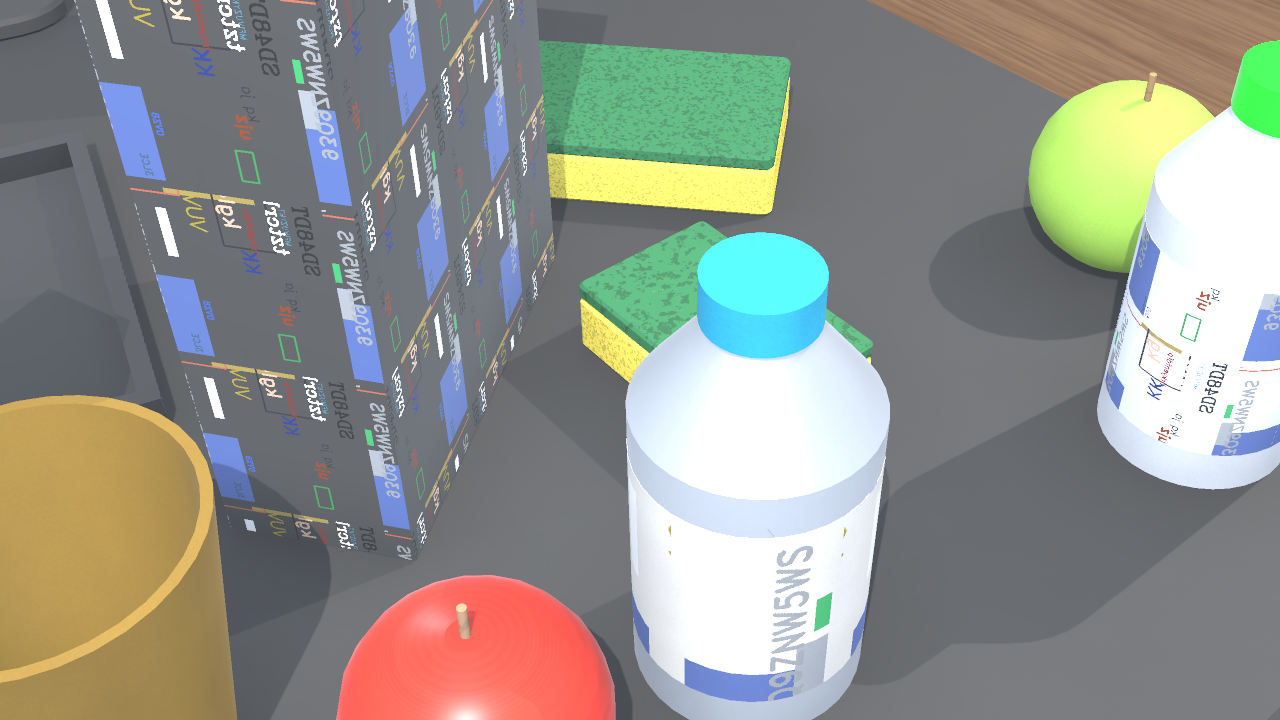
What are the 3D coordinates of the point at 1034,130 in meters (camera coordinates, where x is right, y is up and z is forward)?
(0.162, 0.094, 0.631)

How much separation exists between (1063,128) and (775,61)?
132 millimetres

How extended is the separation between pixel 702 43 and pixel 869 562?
13.64 inches

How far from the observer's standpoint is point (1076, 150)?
0.528m

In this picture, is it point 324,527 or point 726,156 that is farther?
point 726,156

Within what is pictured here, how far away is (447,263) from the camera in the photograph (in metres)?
0.454

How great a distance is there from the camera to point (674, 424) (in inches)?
14.27

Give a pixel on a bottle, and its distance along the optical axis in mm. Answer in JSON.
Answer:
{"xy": [754, 492], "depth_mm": 356}

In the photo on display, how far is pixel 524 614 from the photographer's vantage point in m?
0.373

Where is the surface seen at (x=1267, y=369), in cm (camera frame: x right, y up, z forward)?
(18.3, -0.3, 44.8)

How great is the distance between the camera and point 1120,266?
1.778 ft

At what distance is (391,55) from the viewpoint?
387 millimetres

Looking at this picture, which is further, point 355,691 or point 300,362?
point 300,362

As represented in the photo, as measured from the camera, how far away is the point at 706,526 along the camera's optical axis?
36.6 cm

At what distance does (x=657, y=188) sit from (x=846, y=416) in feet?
0.802

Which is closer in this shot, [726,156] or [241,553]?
[241,553]

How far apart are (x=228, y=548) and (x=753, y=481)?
0.194m

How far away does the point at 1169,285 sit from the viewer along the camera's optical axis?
1.462 ft
